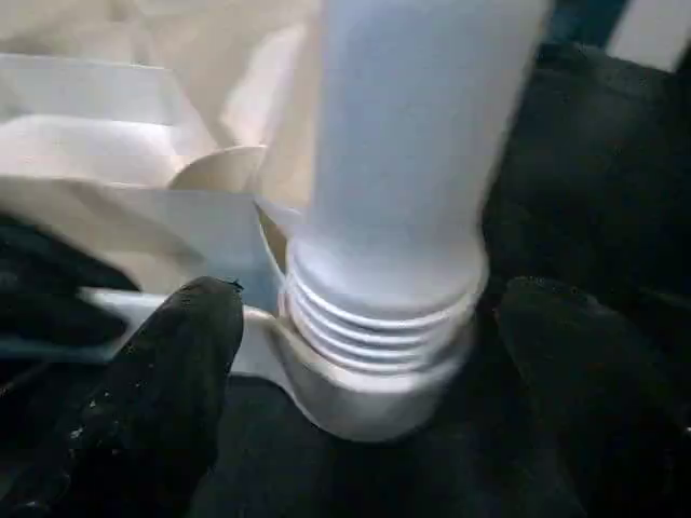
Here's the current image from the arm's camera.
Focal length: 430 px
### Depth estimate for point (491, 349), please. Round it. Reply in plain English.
From the viewpoint of this photo, point (491, 349) is 0.17 m away.

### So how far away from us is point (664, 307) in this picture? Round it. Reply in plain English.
The estimated depth of point (664, 307) from the camera is 0.19 m.

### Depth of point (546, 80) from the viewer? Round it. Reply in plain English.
Looking through the camera, point (546, 80) is about 0.42 m away.

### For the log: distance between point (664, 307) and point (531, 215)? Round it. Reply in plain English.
Point (664, 307) and point (531, 215) sit about 0.08 m from each other.

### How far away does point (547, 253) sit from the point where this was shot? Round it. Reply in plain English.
The distance between the lens and point (547, 253) is 0.21 m.

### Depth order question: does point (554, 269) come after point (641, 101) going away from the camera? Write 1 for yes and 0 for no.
0

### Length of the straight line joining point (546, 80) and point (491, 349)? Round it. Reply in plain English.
Point (546, 80) and point (491, 349) sit about 0.36 m from each other.

